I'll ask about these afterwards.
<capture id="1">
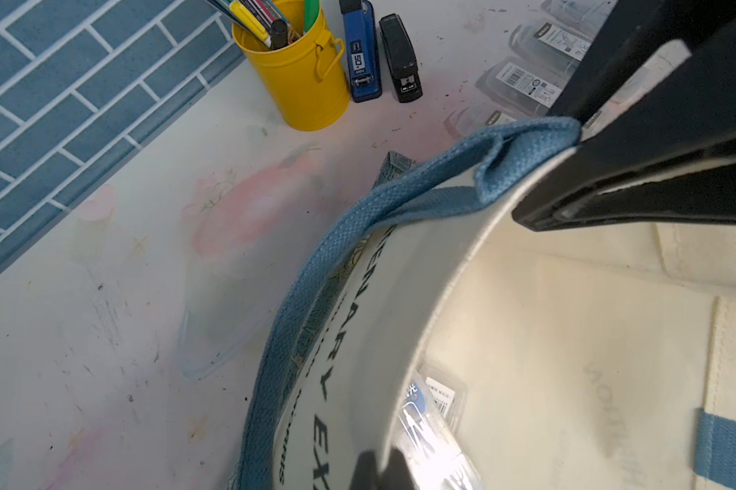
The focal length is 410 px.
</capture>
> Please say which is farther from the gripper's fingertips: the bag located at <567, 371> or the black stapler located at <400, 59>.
the black stapler
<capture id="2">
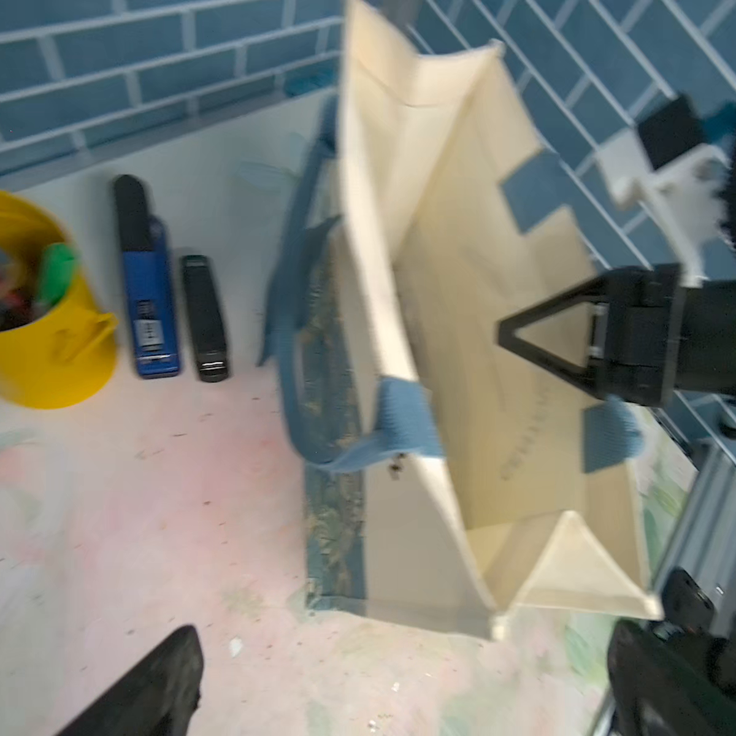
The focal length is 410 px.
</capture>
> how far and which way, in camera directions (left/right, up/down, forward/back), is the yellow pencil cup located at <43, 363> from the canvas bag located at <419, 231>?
left by 9.7 in; down by 4.5 in; back by 3.7 in
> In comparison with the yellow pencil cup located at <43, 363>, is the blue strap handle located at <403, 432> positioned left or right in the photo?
right
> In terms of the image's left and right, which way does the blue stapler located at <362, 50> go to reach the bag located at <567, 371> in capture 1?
right
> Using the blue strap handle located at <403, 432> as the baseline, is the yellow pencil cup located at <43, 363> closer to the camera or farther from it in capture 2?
farther
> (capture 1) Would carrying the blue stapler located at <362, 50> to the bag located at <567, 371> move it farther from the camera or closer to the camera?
closer
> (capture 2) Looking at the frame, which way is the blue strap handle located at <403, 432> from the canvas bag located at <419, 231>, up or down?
down
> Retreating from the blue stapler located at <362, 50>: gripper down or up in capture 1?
down
